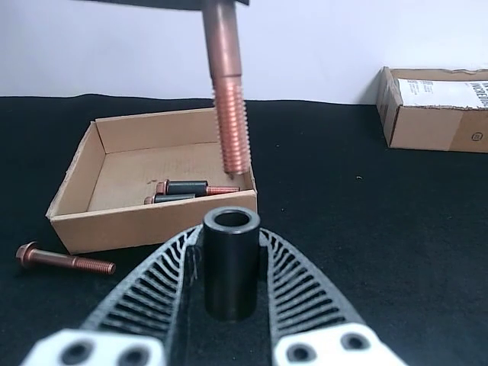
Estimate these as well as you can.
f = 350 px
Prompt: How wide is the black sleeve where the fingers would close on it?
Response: 19 millimeters

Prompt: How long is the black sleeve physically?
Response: 41 millimeters

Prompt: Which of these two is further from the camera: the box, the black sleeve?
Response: The box

